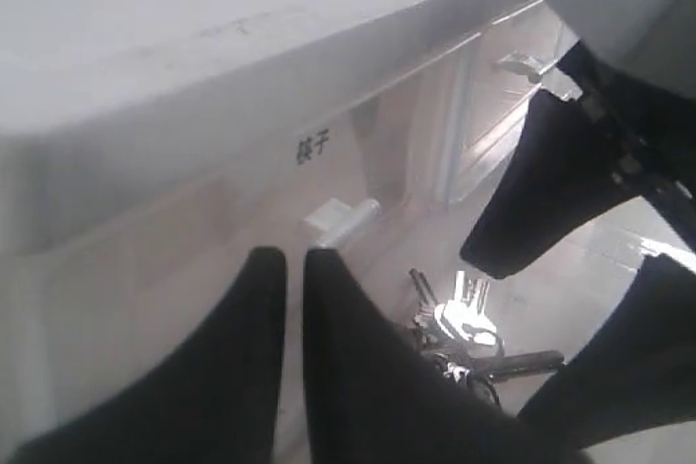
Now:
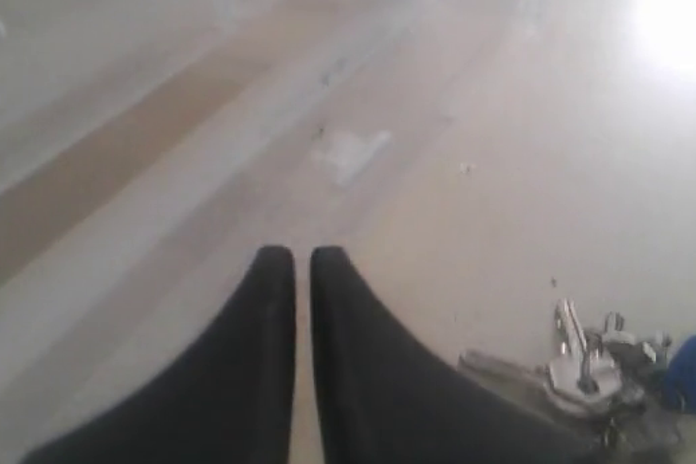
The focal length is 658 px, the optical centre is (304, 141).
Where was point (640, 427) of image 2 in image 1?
out of view
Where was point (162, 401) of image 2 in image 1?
on the gripper
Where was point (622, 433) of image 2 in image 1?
out of view
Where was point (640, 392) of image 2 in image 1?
out of view
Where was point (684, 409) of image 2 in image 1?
out of view
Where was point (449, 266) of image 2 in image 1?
hidden
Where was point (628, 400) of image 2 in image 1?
out of view
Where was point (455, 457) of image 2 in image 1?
on the gripper
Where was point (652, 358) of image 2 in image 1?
out of view
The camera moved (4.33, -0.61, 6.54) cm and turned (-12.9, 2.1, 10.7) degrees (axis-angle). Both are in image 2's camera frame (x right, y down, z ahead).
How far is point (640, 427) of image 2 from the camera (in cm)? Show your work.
Match in image 1: out of view, so can't triangulate
Depth by eye: about 23.0 cm
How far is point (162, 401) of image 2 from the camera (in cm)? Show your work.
Match in image 1: it moves with the camera, so can't triangulate
Depth by eye: about 6.7 cm
